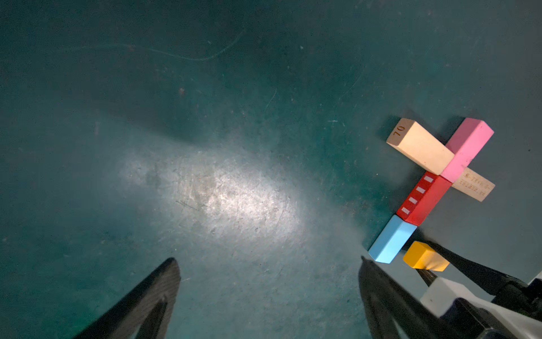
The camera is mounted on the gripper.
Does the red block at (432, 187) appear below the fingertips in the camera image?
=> Nope
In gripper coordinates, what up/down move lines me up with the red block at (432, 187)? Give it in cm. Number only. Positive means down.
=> 2.1
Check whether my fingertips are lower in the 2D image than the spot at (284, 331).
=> Nope
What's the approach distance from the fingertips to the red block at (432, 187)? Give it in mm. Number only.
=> 105
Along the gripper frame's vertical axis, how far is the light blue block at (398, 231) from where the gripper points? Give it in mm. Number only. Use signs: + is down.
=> 69
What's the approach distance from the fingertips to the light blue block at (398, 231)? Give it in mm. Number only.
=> 96
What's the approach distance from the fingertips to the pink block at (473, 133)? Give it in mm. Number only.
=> 113
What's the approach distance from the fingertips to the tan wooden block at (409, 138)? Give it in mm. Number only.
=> 96
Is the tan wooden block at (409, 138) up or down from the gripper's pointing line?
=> up
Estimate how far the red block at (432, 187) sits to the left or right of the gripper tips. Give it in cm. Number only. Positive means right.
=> 17.1
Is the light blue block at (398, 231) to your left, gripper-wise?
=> Nope
